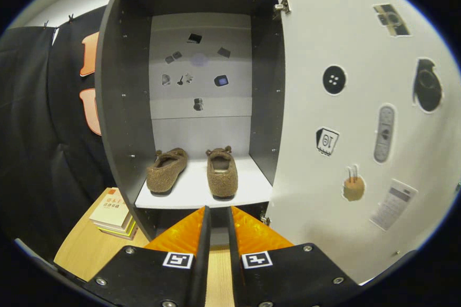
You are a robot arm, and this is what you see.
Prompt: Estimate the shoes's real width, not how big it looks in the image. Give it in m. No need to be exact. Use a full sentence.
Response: Side to side, the width of the shoes is about 0.07 meters.

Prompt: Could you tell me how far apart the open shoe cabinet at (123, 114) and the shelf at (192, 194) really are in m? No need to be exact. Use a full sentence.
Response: The straight-line distance between the open shoe cabinet and the shelf is 0.29 meters.

